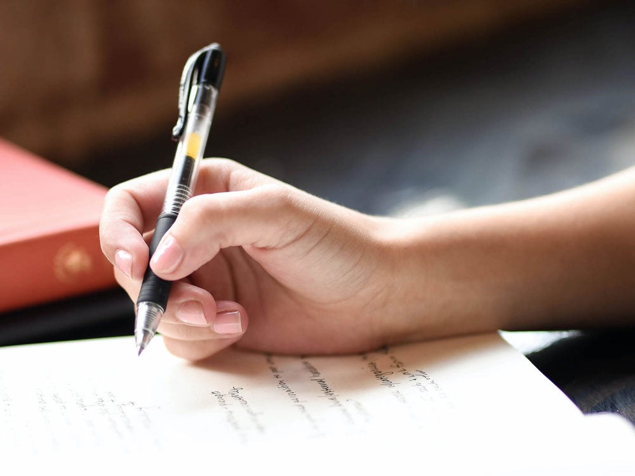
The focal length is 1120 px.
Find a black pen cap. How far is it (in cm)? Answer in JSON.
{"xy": [212, 66], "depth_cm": 51.4}
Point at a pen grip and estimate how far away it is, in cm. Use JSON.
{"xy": [152, 280], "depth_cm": 45.2}
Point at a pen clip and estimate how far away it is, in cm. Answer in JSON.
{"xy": [187, 87], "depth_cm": 51.3}
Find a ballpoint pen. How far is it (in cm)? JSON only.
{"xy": [183, 172], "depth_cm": 48.9}
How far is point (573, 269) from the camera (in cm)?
51.6
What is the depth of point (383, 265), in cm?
49.8
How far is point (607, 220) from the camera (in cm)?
51.7
